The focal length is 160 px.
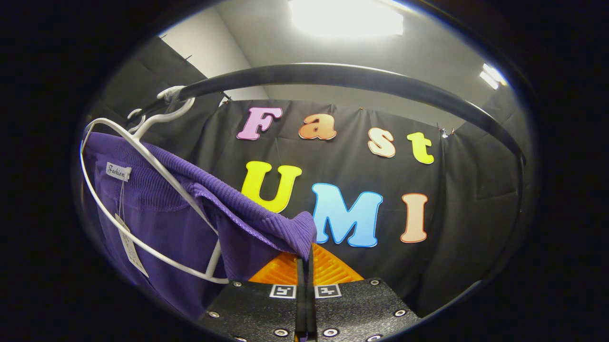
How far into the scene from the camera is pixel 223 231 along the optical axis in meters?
0.111

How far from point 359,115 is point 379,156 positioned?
0.398 metres

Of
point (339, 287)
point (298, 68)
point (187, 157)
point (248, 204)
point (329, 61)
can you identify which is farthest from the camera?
point (329, 61)

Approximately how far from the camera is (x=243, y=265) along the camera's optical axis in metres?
0.114

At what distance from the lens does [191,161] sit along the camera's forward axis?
85.6 cm

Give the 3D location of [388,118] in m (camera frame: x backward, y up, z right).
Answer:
(-0.954, 0.486, 0.630)

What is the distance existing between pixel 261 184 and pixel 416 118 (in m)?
3.039

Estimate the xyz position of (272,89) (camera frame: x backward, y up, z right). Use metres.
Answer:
(-2.380, 1.795, -0.598)

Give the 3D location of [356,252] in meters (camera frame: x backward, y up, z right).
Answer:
(-0.591, -0.407, 0.234)

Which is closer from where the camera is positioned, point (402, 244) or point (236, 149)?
point (402, 244)

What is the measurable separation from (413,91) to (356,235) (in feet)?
2.298

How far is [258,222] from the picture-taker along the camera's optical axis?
11.4 centimetres

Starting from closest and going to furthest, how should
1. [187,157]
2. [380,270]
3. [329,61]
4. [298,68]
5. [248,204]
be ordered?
[298,68]
[248,204]
[380,270]
[187,157]
[329,61]

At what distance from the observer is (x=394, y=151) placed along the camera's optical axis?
2.710 ft

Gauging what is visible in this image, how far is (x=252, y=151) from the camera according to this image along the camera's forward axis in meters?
0.915

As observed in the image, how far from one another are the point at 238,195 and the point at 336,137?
0.870 metres

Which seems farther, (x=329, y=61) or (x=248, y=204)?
(x=329, y=61)

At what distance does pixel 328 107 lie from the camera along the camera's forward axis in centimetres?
103.2

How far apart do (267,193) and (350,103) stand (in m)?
2.541

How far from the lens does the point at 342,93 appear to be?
223.5 cm

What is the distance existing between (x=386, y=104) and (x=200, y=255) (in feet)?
9.857

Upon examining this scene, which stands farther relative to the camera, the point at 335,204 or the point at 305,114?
the point at 305,114

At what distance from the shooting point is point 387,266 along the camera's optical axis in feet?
1.768
